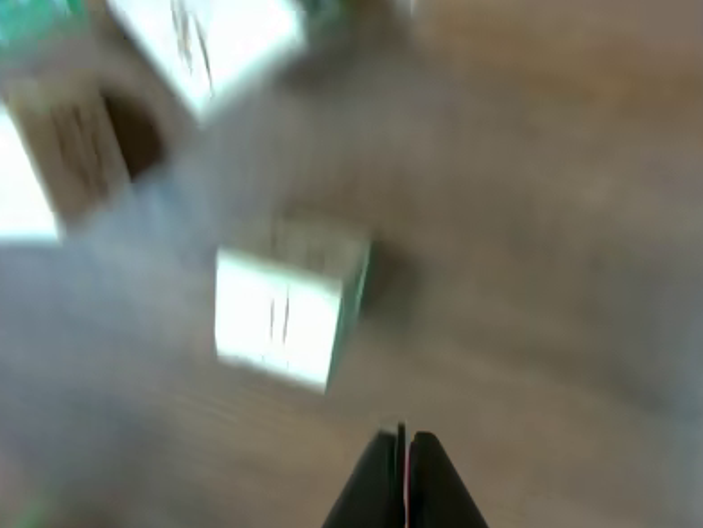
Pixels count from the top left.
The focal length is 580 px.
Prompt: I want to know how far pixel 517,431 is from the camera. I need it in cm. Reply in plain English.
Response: Measured from the camera, pixel 517,431 is 17.7 cm away.

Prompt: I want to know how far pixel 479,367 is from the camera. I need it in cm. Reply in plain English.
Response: Measured from the camera, pixel 479,367 is 16.8 cm away.

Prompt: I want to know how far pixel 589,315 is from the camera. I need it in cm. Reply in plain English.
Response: Measured from the camera, pixel 589,315 is 14.8 cm away.

